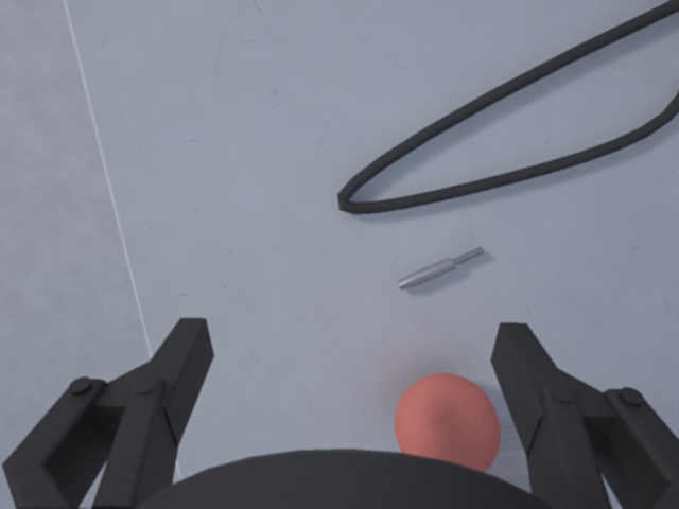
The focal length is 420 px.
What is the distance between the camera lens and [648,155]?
8.90 inches

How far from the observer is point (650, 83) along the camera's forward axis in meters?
0.213

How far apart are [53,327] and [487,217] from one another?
113.0 centimetres

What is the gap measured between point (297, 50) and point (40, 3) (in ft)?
3.013

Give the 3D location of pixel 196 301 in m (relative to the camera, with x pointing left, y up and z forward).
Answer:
(0.074, -0.025, 0.220)

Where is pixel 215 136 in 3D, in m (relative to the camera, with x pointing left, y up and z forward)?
(0.057, 0.054, 0.194)

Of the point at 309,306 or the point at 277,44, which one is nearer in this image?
the point at 277,44

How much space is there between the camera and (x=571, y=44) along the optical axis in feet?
0.661

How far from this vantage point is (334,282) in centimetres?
22.7

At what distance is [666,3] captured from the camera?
7.74 inches

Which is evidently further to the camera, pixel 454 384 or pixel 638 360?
pixel 638 360

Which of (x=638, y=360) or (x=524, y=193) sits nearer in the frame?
(x=524, y=193)

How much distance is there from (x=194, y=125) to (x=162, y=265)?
71mm

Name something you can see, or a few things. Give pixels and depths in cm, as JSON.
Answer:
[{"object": "ball", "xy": [448, 421], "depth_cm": 20.9}, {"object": "plug", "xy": [436, 269], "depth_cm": 22.4}]

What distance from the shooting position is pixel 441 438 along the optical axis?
8.15 inches

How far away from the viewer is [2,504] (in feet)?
3.867

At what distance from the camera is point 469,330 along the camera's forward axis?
0.815ft

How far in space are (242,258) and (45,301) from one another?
102.6cm
